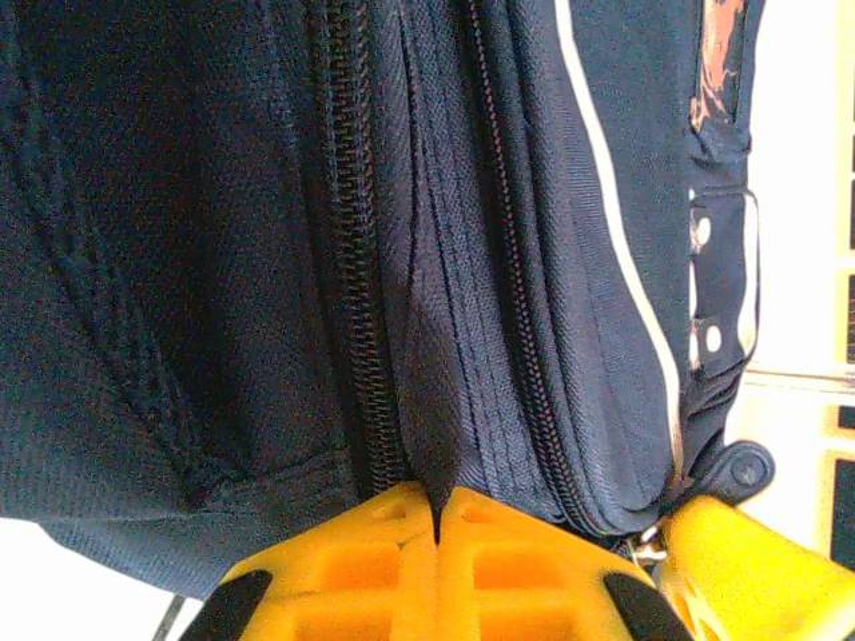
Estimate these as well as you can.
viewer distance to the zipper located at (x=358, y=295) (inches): 3
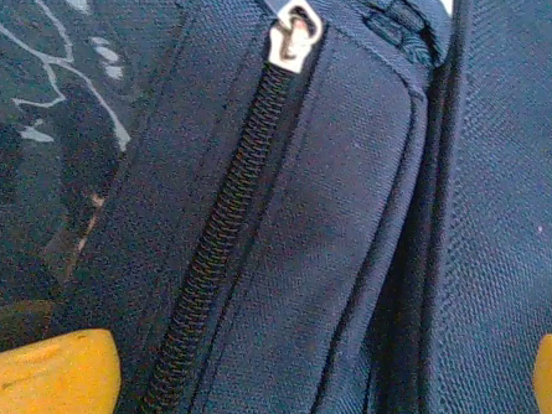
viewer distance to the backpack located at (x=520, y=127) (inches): 7
